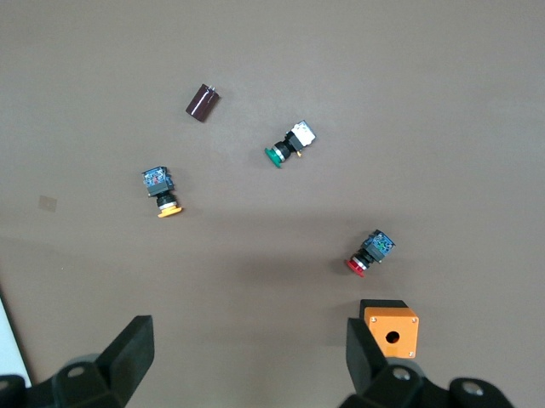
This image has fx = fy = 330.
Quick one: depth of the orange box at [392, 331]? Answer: 52.0 centimetres
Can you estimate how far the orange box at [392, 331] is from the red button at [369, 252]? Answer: 12.8 centimetres
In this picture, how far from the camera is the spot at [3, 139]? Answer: 54.3 centimetres
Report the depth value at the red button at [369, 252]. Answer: 53.5 centimetres
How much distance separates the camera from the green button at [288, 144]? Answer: 51.4 centimetres
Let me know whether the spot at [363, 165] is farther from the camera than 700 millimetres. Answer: No
